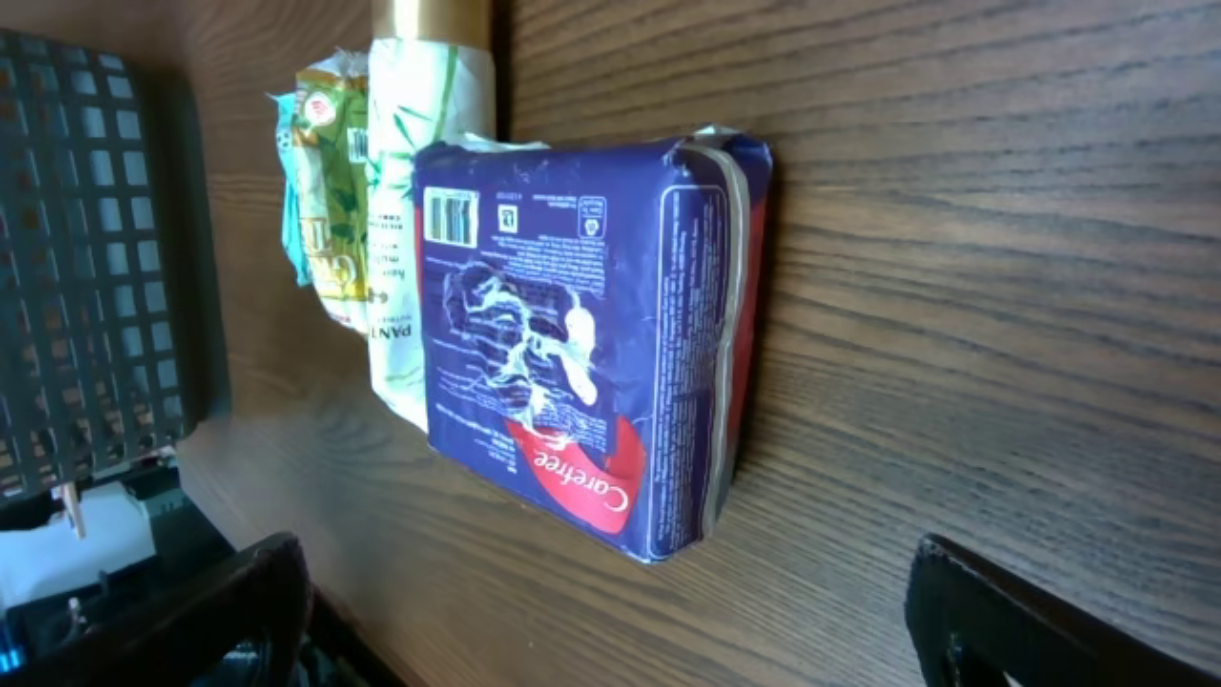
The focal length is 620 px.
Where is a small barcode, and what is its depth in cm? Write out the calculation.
Location: (451, 203)
Edge pixels: (448, 243), (452, 190)
Size in the image = √((452 - 448)² + (243 - 190)²) = 53 px
Actual size ≈ 1.8 cm
Distance = focal length × actual size / size in the image = 620 × 1.8 / 53 = 21.1 cm
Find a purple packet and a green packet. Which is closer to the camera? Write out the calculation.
Purple packet: at (592, 247), depth ≈ 17.3 cm
Green packet: at (332, 84), depth ≈ 27.2 cm
Depths: 17.3 < 27.2
Answer: purple packet
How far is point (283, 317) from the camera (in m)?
0.485
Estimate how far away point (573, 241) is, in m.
0.177
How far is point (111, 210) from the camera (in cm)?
49.3
